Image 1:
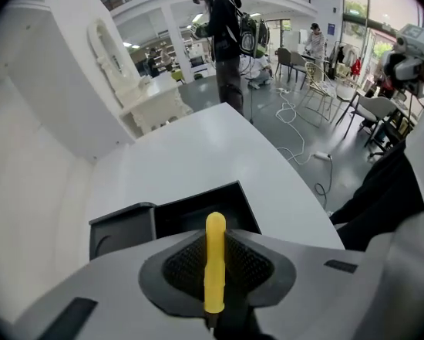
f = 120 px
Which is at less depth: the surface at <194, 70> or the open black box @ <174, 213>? The open black box @ <174, 213>.
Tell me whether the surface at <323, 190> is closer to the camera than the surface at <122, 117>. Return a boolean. False
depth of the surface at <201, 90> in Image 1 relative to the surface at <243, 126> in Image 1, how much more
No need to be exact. 2.24 m.
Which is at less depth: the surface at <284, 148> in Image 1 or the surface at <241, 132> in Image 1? The surface at <241, 132> in Image 1.
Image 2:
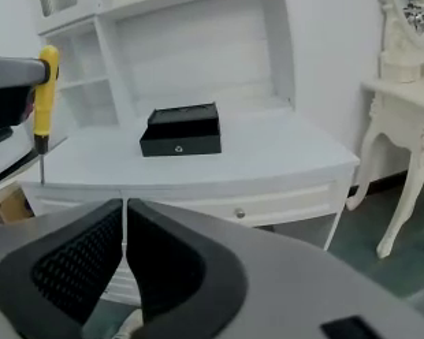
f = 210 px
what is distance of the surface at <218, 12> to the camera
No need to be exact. 0.76 m.
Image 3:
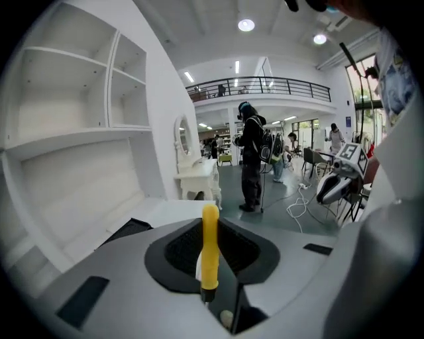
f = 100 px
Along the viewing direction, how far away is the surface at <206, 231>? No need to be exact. 0.10 m.
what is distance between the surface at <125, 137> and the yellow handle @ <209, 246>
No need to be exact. 0.78 m.
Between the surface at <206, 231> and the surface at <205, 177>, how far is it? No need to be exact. 1.07 m.
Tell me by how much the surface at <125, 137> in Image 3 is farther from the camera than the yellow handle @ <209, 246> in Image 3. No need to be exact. 0.44 m.
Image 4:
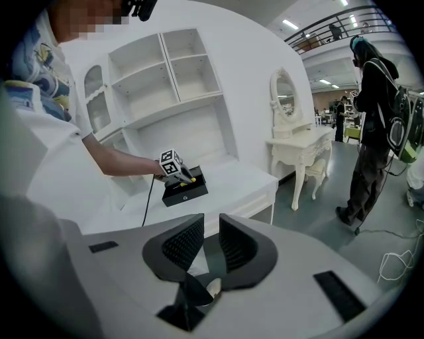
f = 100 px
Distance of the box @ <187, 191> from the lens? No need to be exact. 0.47 m.
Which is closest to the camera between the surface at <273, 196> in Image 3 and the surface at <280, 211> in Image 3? The surface at <280, 211> in Image 3.
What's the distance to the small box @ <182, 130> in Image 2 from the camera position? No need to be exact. 0.68 m.
